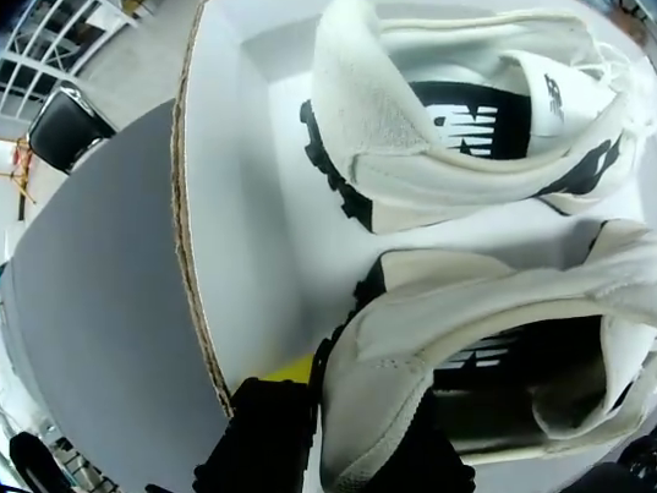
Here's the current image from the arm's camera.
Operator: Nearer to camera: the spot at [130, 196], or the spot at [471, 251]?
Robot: spot at [471, 251]
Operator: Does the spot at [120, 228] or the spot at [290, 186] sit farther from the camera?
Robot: spot at [120, 228]
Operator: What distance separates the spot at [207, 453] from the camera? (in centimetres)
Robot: 19.2
